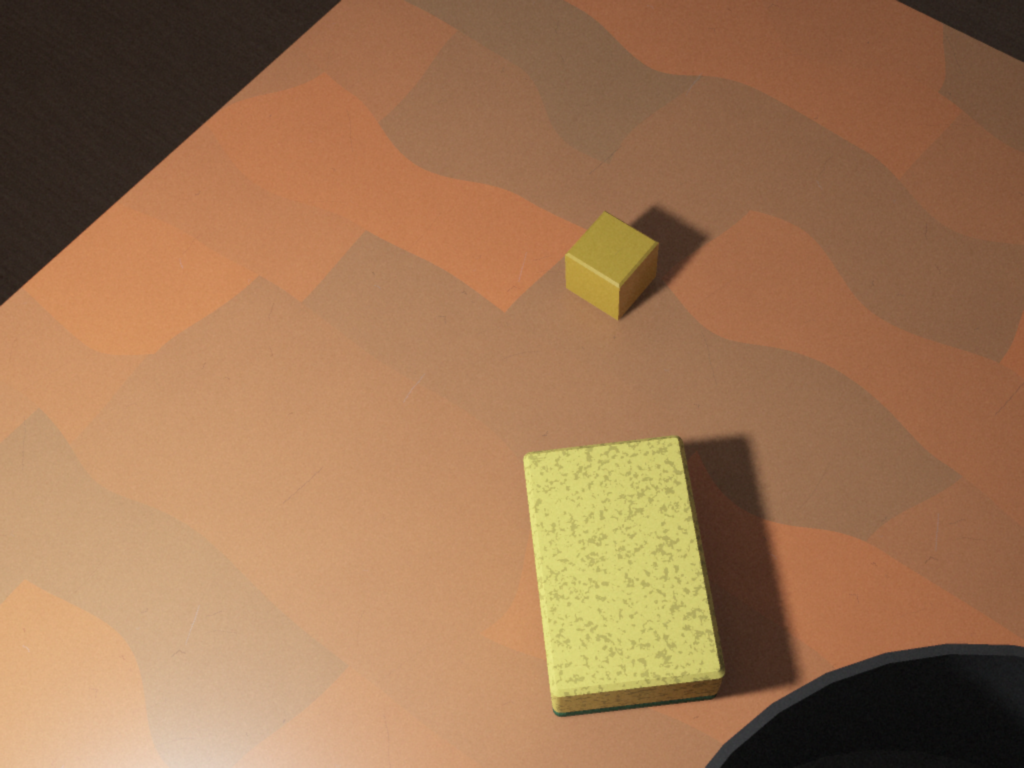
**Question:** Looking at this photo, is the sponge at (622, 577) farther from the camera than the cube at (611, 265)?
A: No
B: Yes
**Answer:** A

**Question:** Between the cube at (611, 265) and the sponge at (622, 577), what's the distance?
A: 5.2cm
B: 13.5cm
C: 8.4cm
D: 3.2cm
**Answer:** B

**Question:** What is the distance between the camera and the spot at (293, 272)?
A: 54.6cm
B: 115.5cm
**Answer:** A

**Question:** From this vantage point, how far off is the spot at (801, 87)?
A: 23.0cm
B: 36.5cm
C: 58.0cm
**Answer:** C

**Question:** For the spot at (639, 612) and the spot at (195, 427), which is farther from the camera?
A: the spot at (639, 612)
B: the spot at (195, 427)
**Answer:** B

